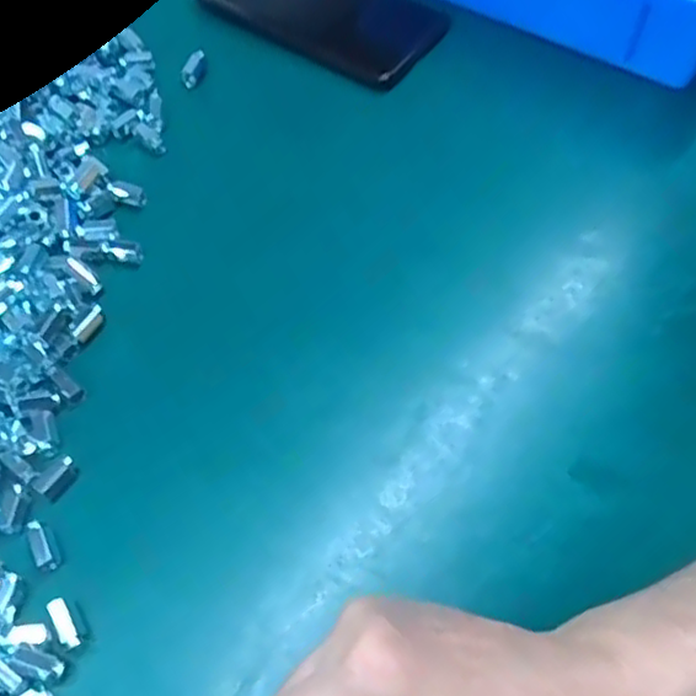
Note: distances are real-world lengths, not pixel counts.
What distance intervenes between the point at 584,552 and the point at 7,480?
263 mm

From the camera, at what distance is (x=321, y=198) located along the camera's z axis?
0.444 meters

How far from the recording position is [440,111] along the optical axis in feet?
1.568

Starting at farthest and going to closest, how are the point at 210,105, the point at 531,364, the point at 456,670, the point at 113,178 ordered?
the point at 210,105
the point at 113,178
the point at 531,364
the point at 456,670

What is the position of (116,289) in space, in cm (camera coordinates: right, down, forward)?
(-12.5, -3.2, 39.4)

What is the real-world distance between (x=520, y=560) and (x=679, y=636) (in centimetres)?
8.9

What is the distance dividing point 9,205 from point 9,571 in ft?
0.659

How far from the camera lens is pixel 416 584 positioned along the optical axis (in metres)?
0.320

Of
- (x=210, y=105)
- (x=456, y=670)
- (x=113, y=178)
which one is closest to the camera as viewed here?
(x=456, y=670)

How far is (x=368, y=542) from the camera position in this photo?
1.063 feet

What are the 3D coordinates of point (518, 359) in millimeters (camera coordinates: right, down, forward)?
(84, 6, 377)

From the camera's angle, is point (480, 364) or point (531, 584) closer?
point (531, 584)

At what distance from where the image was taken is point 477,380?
371mm

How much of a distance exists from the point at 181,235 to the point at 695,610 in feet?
1.023

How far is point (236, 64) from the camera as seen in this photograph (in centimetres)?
48.4

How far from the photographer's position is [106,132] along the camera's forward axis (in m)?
0.448

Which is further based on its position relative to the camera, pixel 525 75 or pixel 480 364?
pixel 525 75

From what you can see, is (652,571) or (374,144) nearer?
(652,571)

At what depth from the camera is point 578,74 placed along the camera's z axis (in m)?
0.472

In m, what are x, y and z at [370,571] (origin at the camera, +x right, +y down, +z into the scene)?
(0.010, 0.098, 0.319)

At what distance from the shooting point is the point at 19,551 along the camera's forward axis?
1.023ft

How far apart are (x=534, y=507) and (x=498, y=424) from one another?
4.1cm

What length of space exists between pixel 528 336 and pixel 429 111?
0.566 feet
